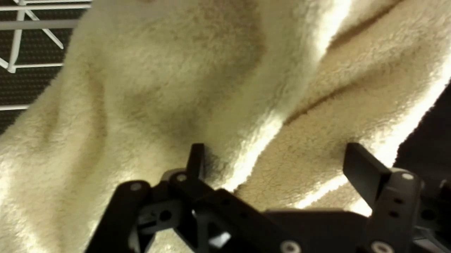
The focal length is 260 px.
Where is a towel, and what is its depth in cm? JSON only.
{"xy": [148, 88], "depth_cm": 14.0}
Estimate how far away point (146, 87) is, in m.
0.14
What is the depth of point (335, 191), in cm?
16.5
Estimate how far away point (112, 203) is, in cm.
9.7
